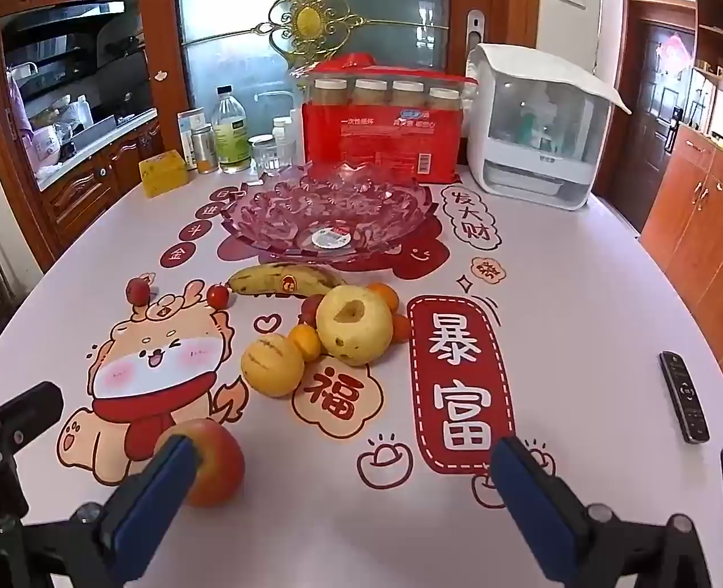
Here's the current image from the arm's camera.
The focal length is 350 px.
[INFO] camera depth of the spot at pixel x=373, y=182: 524 mm
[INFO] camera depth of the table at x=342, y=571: 184 mm
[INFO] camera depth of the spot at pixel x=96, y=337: 339 mm
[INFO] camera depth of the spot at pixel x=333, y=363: 325 mm
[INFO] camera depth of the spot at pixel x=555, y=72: 448 mm
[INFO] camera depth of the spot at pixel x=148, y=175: 616 mm
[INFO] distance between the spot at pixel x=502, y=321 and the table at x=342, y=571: 302 mm
